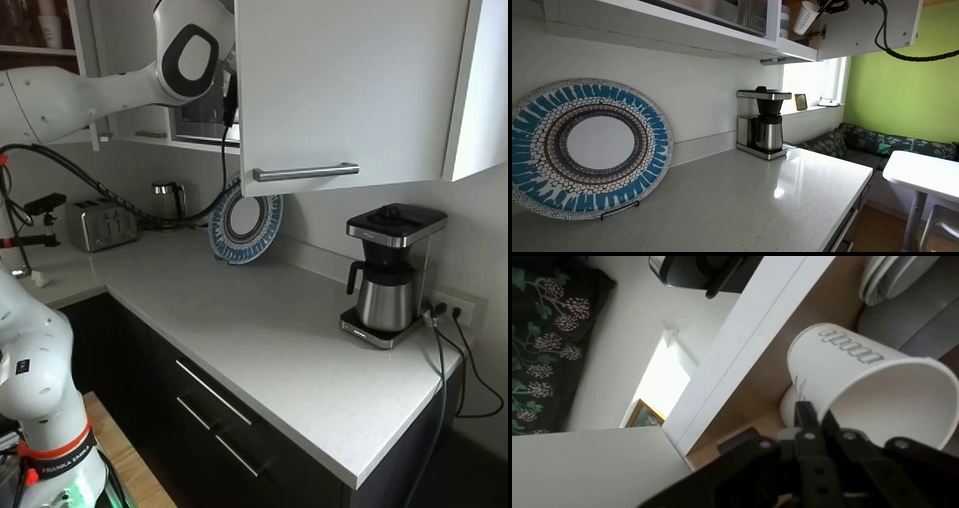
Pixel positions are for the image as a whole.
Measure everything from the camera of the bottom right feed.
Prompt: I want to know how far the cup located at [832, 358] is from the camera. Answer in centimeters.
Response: It's about 16.9 cm away.

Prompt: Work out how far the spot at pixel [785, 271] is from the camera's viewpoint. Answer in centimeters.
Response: 25.0 cm.

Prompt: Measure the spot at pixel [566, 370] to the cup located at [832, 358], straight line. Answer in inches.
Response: About 48.4 in apart.

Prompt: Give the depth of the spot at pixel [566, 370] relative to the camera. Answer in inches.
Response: Close to 47.1 in.

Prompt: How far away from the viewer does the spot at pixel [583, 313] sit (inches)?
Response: 40.9 in, roughly.

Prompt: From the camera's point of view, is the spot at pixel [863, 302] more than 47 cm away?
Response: no

